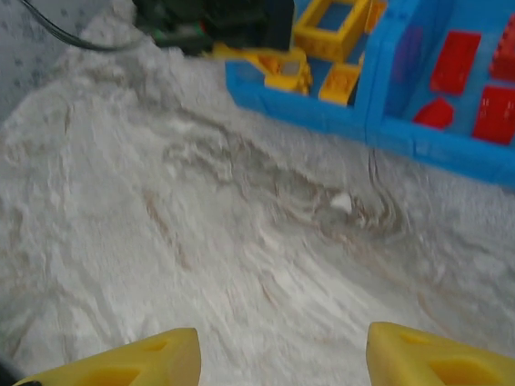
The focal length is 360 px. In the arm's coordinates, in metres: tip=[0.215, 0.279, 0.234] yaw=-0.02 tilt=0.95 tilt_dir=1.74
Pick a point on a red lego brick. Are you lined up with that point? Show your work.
Red lego brick: at (454, 64)
Going straight down, the gripper lands at: (354, 375)
Offset right in the image ≈ 0.131 m
Offset up in the image ≈ 0.268 m
Image right, in the arm's axes = (cos(yaw), sin(yaw)) = (cos(-0.02), sin(-0.02)) = (1.000, -0.020)
Image up, in the arm's axes = (-sin(yaw), cos(yaw)) = (0.020, 1.000)
Move = offset right × image right + offset up × image up = 0.131 × (1.000, -0.020) + 0.268 × (0.020, 1.000) = (0.136, 0.265) m
Goal = tip + move = (0.215, 0.279) + (0.136, 0.265) = (0.351, 0.544) m
Distance to move = √(0.136² + 0.265²) = 0.298 m
Lined up (within 0.02 m)? 0.298 ≥ 0.02, so no
